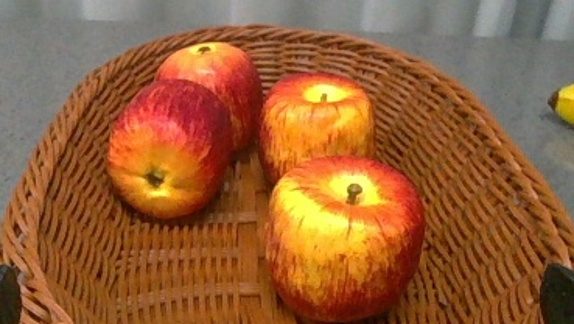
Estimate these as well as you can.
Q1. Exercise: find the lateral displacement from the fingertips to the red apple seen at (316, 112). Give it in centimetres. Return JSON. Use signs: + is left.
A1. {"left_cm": -4.6}

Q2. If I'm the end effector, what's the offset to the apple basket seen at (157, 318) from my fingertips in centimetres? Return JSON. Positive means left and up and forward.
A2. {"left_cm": 3.4, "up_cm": -13.7, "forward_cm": 12.5}

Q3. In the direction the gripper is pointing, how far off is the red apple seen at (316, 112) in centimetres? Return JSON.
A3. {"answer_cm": 21.8}

